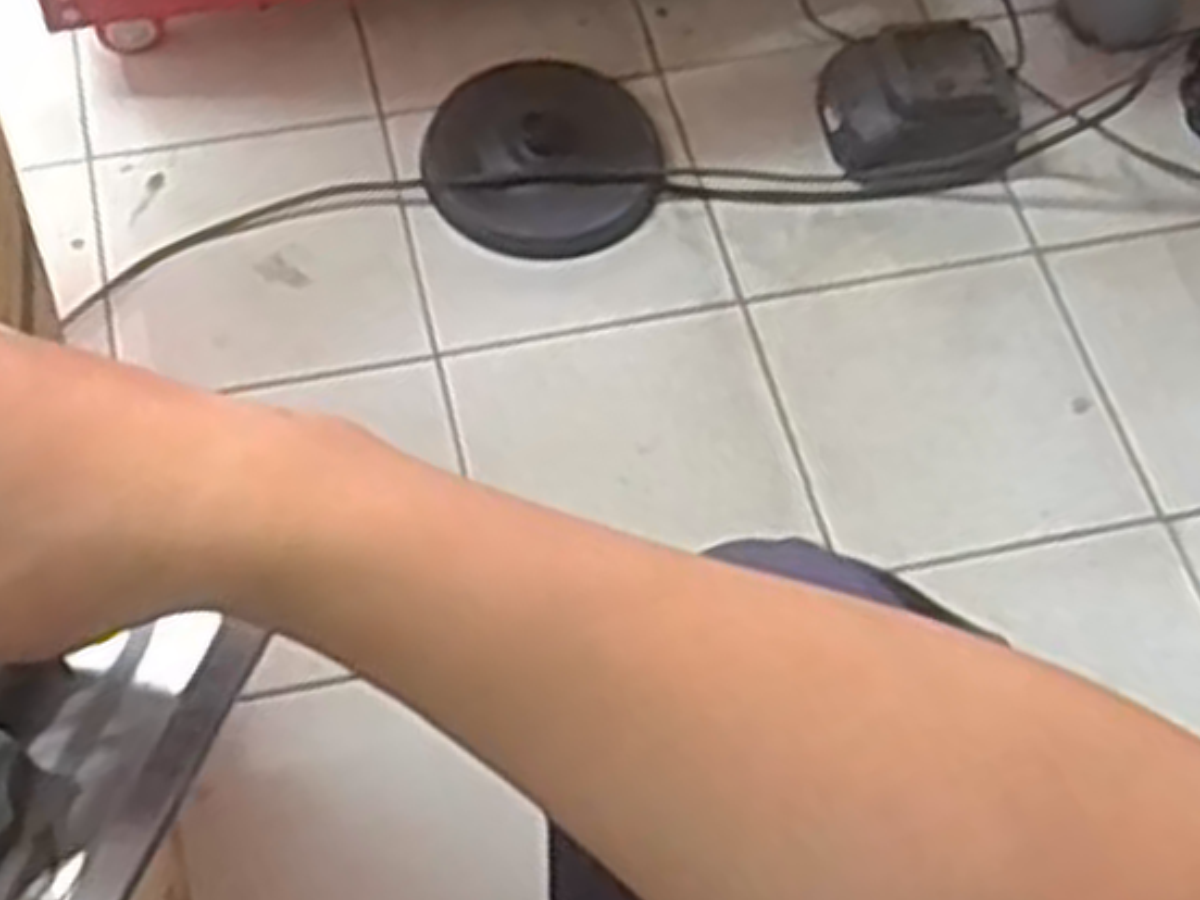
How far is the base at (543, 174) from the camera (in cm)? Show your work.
Edge pixels: (419, 161), (667, 161)
Real span: about 16.6 cm
Span in the image = 667 - 419 = 248 px
Focal length: about 1670 px
Distance from the camera = focal length * real span / span in the image = 1670 * 16.6 / 248 = 111.8 cm
